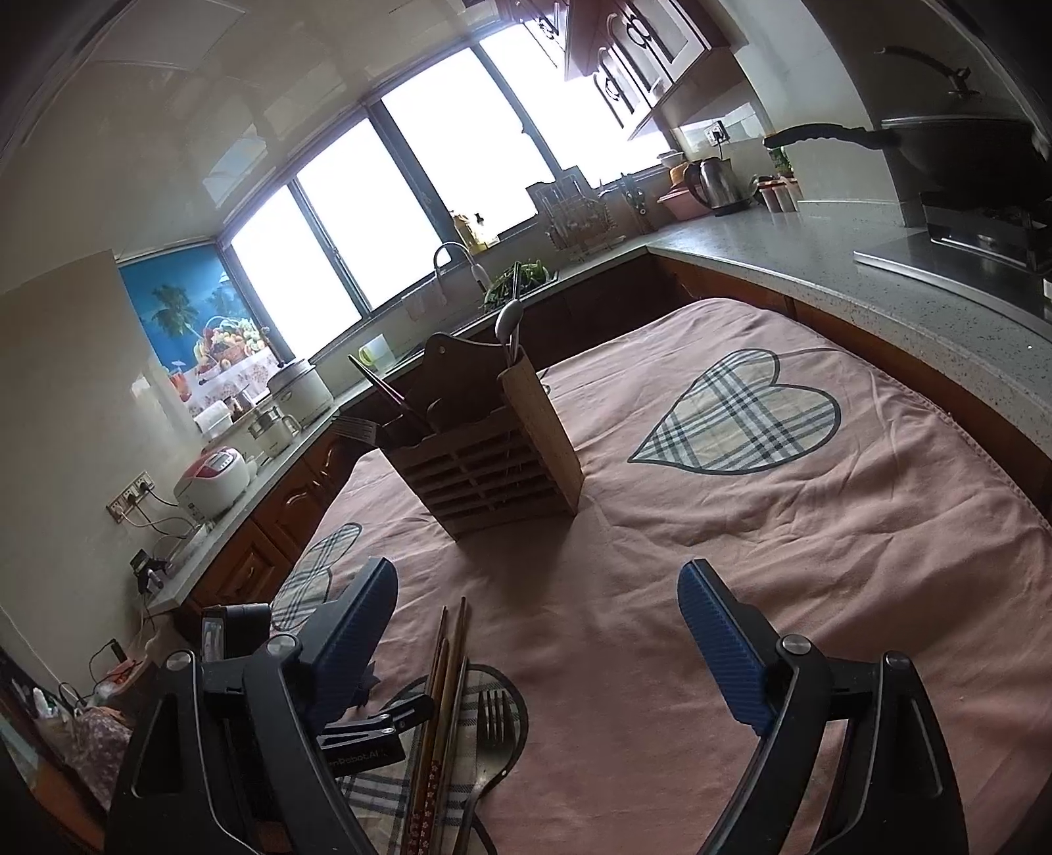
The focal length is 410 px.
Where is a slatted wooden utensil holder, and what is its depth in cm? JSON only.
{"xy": [513, 464], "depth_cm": 33.9}
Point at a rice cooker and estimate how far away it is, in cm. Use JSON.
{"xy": [297, 387], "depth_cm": 166.7}
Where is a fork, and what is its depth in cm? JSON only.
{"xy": [494, 734], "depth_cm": 20.4}
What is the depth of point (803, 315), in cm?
43.8
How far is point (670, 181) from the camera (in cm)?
149.8
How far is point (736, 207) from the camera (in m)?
1.126
